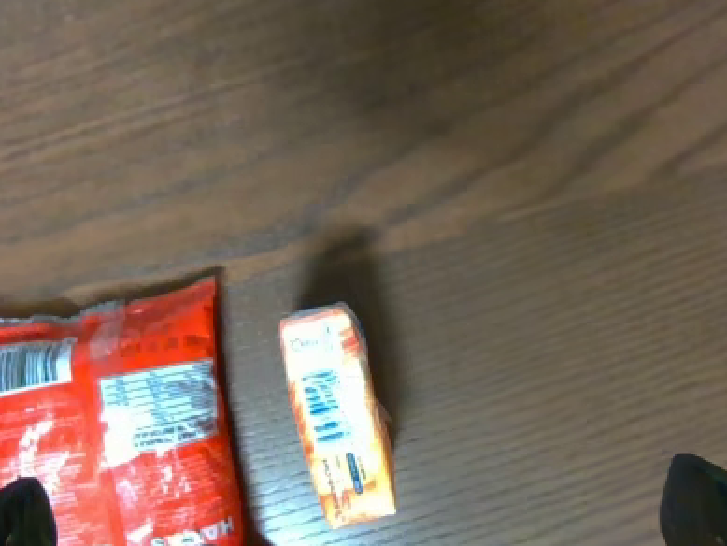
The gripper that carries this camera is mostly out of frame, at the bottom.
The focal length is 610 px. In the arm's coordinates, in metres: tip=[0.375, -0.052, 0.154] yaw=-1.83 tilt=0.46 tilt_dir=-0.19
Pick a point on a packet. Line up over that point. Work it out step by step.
Packet: at (333, 401)
Spot straight below the gripper: (355, 410)
Offset right in the image ≈ -0.007 m
Offset up in the image ≈ 0.003 m
Image right, in the arm's axes = (cos(yaw), sin(yaw)) = (cos(-1.83), sin(-1.83)) = (-0.256, -0.967)
Image up, in the arm's axes = (-sin(yaw), cos(yaw)) = (0.967, -0.256)
Move = offset right · image right + offset up · image up = -0.007 · (-0.256, -0.967) + 0.003 · (0.967, -0.256) = (0.005, 0.006) m
New position = tip + move = (0.375, -0.052) + (0.005, 0.006) = (0.380, -0.046) m
Length of the move = √(0.005² + 0.006²) = 0.008 m
Lined up to begin with (within 0.02 m)? 0.008 < 0.02, so yes
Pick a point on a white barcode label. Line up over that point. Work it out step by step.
White barcode label: at (17, 367)
Spot straight below the gripper: (355, 410)
Offset right in the image ≈ -0.131 m
Offset up in the image ≈ 0.012 m
Image right, in the arm's axes = (cos(yaw), sin(yaw)) = (cos(-1.83), sin(-1.83)) = (-0.256, -0.967)
Image up, in the arm's axes = (-sin(yaw), cos(yaw)) = (0.967, -0.256)
Move = offset right · image right + offset up · image up = -0.131 · (-0.256, -0.967) + 0.012 · (0.967, -0.256) = (0.045, 0.124) m
New position = tip + move = (0.375, -0.052) + (0.045, 0.124) = (0.420, 0.072) m
Length of the move = √(0.045² + 0.124²) = 0.132 m
Lined up to begin with (within 0.02 m)? 0.132 ≥ 0.02, so no
